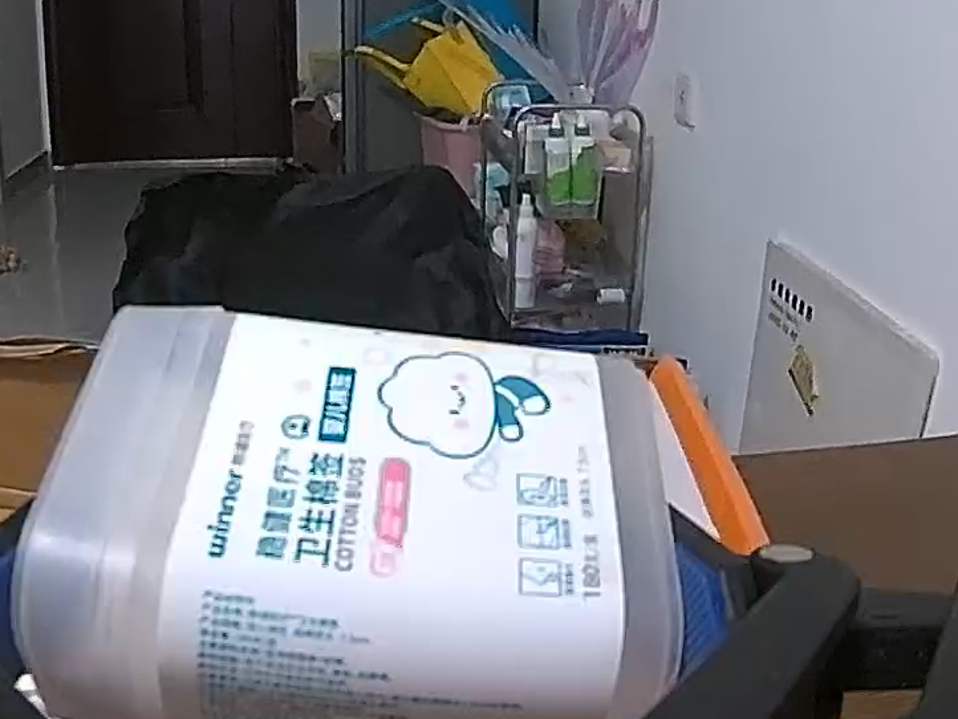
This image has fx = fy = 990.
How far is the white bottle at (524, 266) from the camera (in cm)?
190.4
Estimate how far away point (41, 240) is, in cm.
338.7
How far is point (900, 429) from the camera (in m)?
0.909
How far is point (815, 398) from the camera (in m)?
1.106
